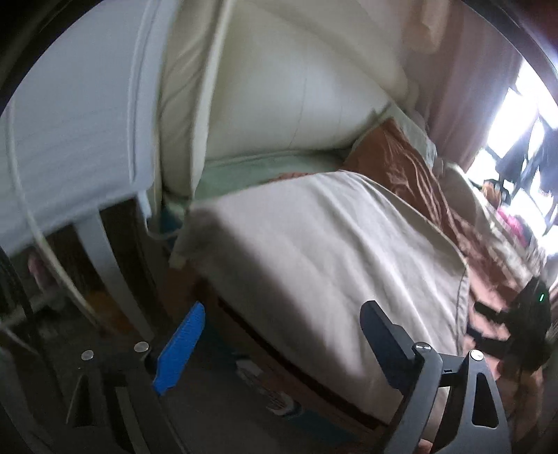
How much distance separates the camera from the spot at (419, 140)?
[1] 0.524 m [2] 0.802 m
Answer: 2
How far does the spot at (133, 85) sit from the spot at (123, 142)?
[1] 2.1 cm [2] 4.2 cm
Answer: 2
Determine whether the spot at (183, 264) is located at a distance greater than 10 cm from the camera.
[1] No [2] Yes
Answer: 2
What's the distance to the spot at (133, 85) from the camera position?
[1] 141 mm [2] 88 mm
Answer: 2
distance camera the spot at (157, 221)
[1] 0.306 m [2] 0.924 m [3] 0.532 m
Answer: 1
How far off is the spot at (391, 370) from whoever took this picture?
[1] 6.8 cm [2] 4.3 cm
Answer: 1
